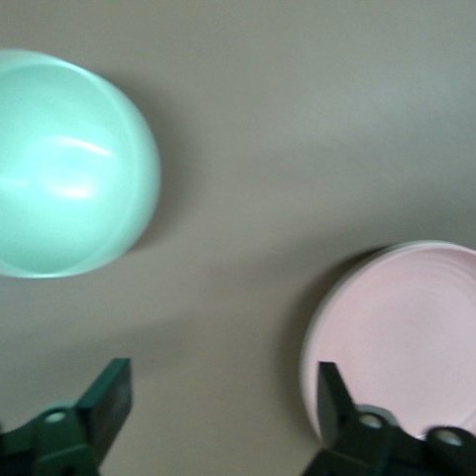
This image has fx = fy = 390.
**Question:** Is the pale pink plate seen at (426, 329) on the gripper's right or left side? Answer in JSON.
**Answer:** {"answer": "right"}

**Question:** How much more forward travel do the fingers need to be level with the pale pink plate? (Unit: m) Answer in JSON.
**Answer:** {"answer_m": 0.152}

